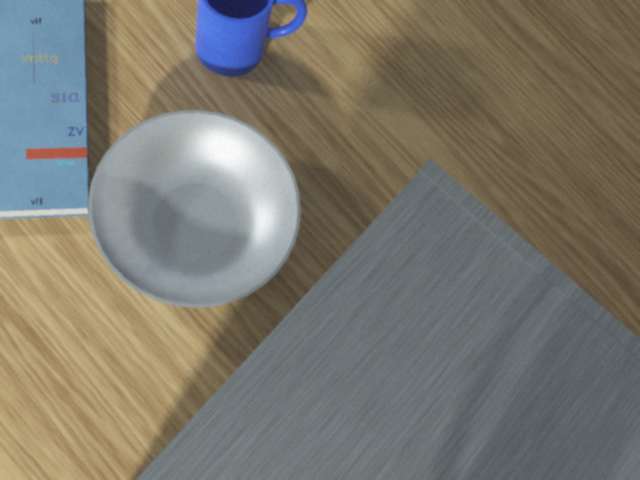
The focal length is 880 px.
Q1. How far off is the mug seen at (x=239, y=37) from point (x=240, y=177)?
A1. 12.8 cm.

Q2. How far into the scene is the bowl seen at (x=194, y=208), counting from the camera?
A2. 81.8 cm.

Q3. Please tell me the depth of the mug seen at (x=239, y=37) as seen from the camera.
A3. 80.2 cm.

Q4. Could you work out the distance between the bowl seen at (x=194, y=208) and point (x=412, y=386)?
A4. 36.3 cm.

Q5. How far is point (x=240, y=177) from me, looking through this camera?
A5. 82.7 cm.

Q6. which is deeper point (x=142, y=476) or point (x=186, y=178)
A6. Point (x=186, y=178).

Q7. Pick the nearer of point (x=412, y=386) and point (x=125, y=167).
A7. Point (x=412, y=386).

